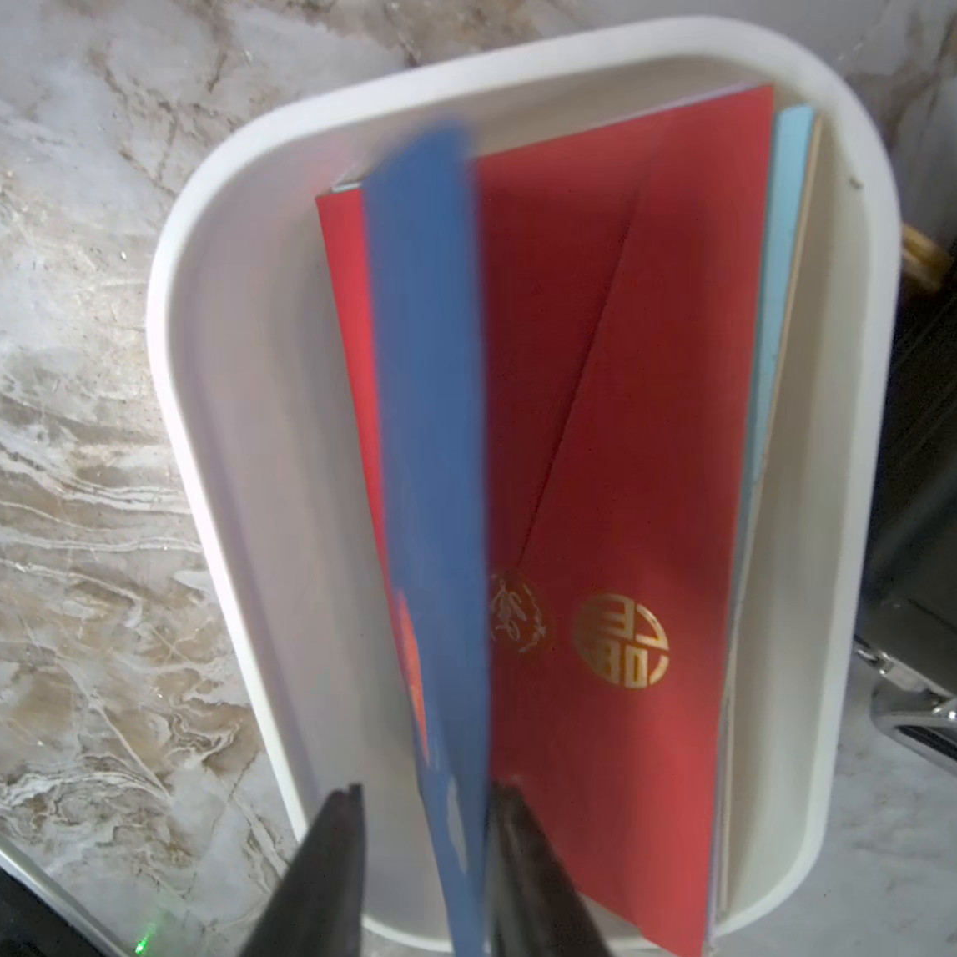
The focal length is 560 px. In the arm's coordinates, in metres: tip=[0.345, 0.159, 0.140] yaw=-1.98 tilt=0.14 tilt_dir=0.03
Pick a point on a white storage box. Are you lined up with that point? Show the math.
White storage box: at (306, 641)
Where the gripper would land: (449, 525)
Offset right in the image ≈ -0.046 m
Offset up in the image ≈ -0.024 m
Image right, in the arm's axes = (cos(yaw), sin(yaw)) = (cos(-1.98), sin(-1.98)) = (-0.398, -0.917)
Image up, in the arm's axes = (-sin(yaw), cos(yaw)) = (0.917, -0.398)
Move = offset right × image right + offset up × image up = -0.046 × (-0.398, -0.917) + (-0.024) × (0.917, -0.398) = (-0.004, 0.052) m
Goal = tip + move = (0.345, 0.159) + (-0.004, 0.052) = (0.341, 0.211) m
Distance to move = √((-0.004)² + 0.052²) = 0.052 m
Lined up (within 0.02 m)? 0.052 ≥ 0.02, so no
